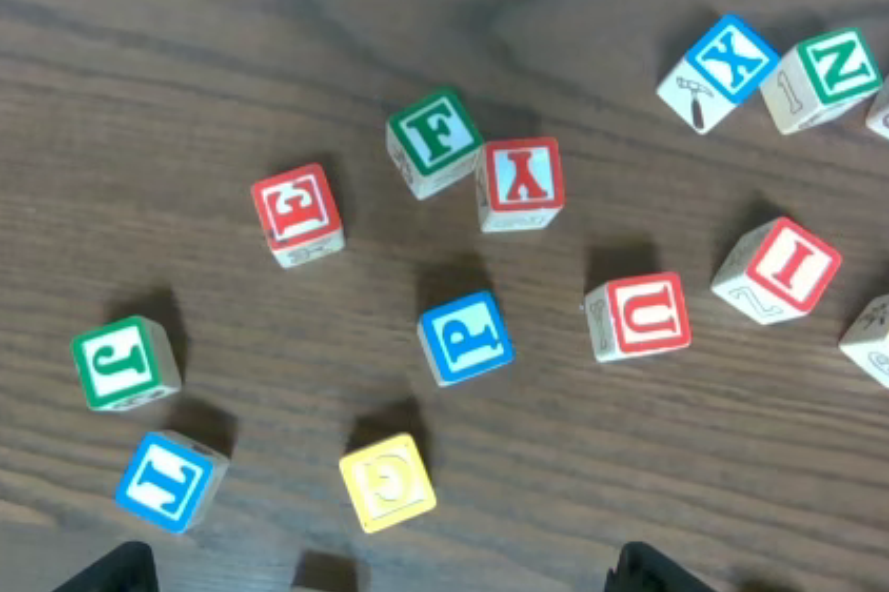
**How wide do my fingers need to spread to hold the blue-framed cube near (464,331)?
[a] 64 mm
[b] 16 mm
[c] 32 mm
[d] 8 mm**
c

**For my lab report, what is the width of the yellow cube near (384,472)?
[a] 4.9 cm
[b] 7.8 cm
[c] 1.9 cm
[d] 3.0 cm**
d

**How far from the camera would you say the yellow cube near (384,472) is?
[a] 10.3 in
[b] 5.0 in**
a

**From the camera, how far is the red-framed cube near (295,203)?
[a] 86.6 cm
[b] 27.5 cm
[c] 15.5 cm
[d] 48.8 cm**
b

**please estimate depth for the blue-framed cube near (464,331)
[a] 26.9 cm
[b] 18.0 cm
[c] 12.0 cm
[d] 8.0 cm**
a

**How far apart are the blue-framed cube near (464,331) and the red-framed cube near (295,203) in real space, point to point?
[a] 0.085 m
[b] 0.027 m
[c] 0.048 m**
a

